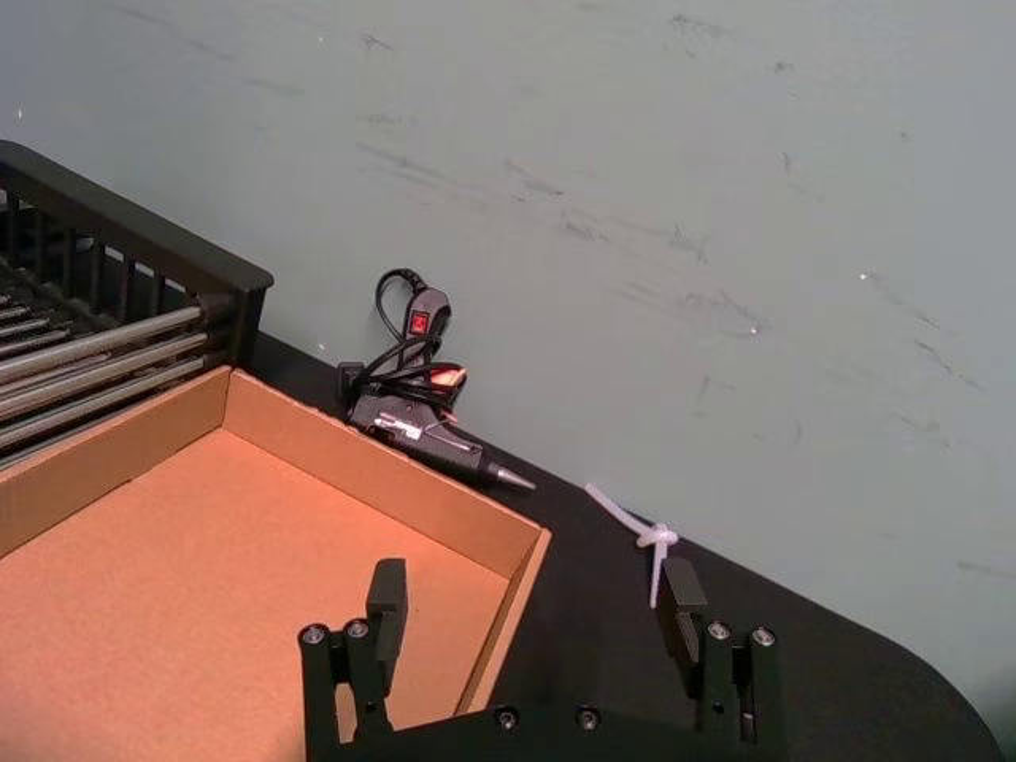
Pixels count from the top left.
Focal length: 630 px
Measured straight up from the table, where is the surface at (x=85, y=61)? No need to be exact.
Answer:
It's 13 cm up.
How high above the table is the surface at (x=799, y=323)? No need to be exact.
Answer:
Its height is 17 cm.
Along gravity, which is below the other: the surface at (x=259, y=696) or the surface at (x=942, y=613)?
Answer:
It's the surface at (x=259, y=696).
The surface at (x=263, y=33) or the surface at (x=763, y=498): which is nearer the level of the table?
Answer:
The surface at (x=763, y=498) is lower.
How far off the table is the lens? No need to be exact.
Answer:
It's 24 cm up.
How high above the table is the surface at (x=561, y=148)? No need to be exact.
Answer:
It's 20 cm up.
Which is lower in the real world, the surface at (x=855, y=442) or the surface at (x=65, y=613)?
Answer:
It's the surface at (x=65, y=613).
